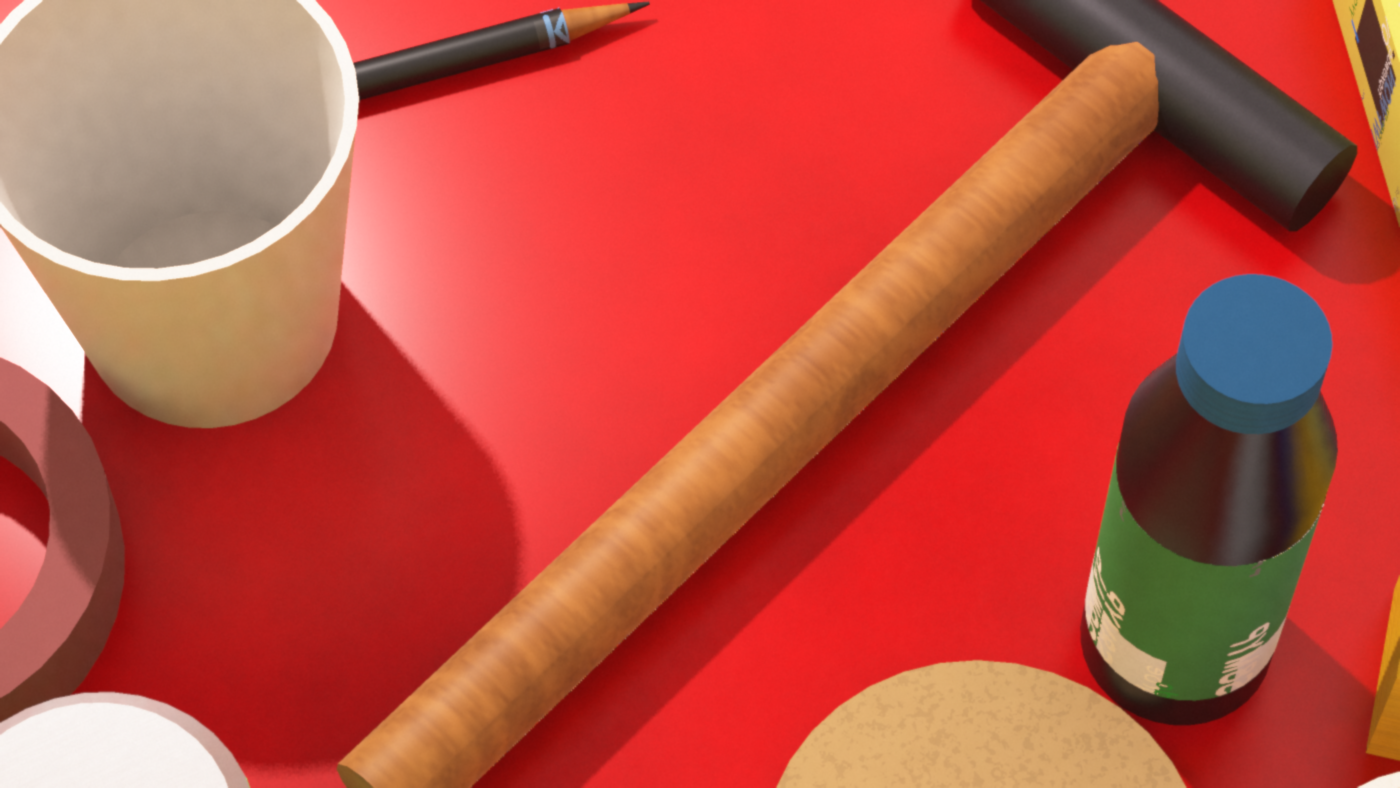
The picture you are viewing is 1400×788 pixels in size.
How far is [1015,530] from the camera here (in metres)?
0.858

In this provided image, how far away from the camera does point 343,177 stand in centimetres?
80.3

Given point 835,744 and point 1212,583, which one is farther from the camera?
point 835,744

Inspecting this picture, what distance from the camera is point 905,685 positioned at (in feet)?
2.736

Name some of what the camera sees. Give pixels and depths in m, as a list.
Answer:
- cup (182, 184): 0.887 m

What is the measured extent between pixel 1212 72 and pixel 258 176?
23.8 centimetres

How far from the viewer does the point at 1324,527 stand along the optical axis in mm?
858

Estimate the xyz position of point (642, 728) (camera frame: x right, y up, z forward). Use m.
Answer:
(-0.013, -0.078, 0.833)

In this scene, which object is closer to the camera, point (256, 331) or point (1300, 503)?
point (1300, 503)

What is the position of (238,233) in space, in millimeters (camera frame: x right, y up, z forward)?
(-116, 40, 893)

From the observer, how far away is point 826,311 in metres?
0.861

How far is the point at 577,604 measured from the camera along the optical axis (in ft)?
2.693

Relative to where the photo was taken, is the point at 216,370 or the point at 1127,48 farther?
the point at 1127,48

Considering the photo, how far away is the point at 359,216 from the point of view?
900 mm

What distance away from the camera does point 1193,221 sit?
35.38 inches

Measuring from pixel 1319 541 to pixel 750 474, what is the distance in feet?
0.455

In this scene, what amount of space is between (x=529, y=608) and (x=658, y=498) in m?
0.041

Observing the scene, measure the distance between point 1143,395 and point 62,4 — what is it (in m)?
0.267
